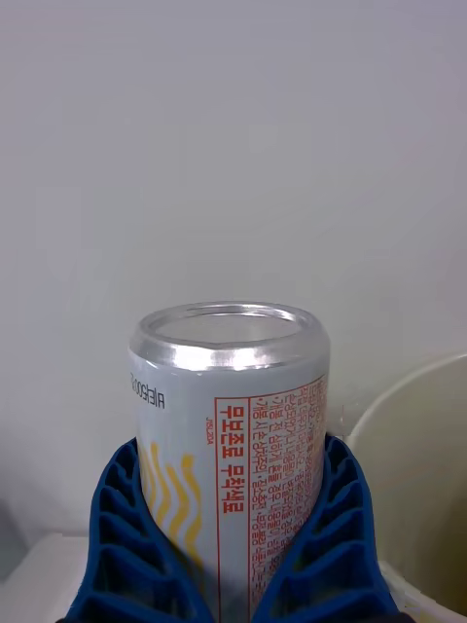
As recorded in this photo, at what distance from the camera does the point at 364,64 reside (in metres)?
0.24

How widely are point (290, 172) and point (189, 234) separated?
4.02 inches

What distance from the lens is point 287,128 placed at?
0.27 m

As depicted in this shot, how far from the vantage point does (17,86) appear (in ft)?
1.08

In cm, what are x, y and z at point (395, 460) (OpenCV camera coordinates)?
(12.6, 11.4, 29.2)

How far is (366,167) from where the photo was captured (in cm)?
26.0

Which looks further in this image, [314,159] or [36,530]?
[36,530]

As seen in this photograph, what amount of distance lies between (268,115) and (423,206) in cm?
12.5

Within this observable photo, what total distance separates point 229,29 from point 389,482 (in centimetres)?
34.0

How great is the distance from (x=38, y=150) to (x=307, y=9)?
0.854ft

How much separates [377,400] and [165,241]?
0.739ft

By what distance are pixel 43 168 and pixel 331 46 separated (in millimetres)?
275

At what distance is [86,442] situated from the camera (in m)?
0.55

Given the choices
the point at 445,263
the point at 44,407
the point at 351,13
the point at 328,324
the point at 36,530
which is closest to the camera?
the point at 351,13

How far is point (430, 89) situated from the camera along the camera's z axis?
0.755 feet

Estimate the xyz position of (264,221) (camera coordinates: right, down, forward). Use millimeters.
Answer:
(25, -72, 303)

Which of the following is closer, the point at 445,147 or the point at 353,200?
the point at 445,147

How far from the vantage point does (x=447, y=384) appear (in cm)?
30.0

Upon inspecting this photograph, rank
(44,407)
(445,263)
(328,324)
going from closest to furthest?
(445,263), (328,324), (44,407)

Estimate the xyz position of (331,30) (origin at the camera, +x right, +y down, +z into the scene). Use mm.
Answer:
(62, -175, 235)

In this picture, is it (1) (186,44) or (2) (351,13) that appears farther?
(1) (186,44)

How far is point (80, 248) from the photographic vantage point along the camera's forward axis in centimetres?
39.1

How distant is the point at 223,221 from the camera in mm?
316
